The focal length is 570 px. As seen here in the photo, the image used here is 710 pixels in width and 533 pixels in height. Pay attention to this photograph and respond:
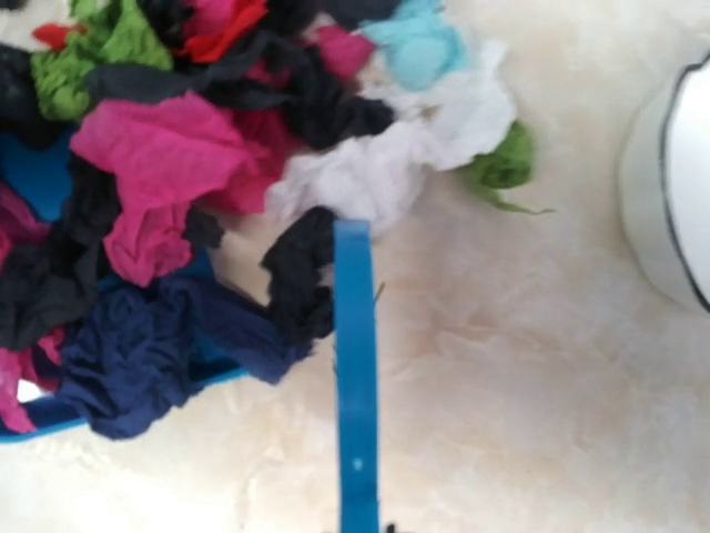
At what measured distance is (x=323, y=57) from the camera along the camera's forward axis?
0.211 meters

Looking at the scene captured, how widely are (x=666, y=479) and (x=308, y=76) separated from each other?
26.6 cm

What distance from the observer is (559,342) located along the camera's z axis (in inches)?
9.88

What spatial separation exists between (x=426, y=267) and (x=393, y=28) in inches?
3.83

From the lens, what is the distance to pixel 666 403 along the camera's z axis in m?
0.266

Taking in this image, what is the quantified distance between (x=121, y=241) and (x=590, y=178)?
20.9 centimetres

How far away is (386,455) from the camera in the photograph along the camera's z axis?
0.230m

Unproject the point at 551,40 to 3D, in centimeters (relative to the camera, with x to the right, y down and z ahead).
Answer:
(9.8, -11.0, 25.5)

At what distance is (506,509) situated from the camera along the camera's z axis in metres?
0.243

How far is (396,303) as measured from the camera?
0.233 m

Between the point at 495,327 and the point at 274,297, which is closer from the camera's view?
the point at 274,297

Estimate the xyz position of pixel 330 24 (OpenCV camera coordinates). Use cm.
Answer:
(-0.8, -9.7, 21.6)

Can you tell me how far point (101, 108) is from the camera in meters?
0.157

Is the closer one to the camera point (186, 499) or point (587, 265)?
point (186, 499)

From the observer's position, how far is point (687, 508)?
0.269 meters

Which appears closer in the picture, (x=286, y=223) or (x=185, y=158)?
(x=185, y=158)

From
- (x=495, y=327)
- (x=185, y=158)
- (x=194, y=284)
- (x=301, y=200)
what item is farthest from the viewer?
(x=495, y=327)

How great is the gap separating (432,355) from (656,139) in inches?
5.26

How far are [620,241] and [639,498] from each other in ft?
0.436

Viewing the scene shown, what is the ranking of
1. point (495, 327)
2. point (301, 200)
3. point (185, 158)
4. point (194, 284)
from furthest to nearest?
point (495, 327)
point (301, 200)
point (194, 284)
point (185, 158)

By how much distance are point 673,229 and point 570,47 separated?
105 mm

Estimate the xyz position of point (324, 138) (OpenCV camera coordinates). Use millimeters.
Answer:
(-9, -47, 205)

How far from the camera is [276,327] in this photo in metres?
0.209
